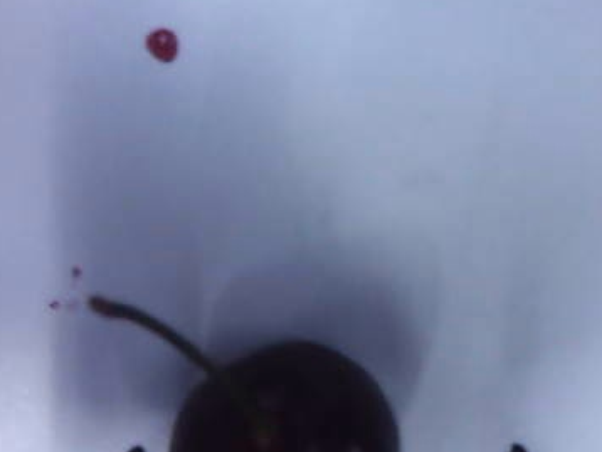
What depth would a depth sensor at the camera report for the surface at 19,357? From the lens, the surface at 19,357 is about 4.8 in away.
Give a pixel on a red droplet, and its distance along the optical axis in inches. 162,46, 4.3 in
What distance is the surface at 451,88 from the camera at? The distance between the lens and the surface at 451,88 is 4.3 in.
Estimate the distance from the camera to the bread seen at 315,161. I can't spot any bread.
Estimate depth: the cherry seen at 285,446. In this image, the depth of the cherry seen at 285,446 is roughly 4.0 in.
Where along the depth axis is the white table seen at 562,89, counting from the camera? The camera is separated from the white table seen at 562,89 by 4.3 in.
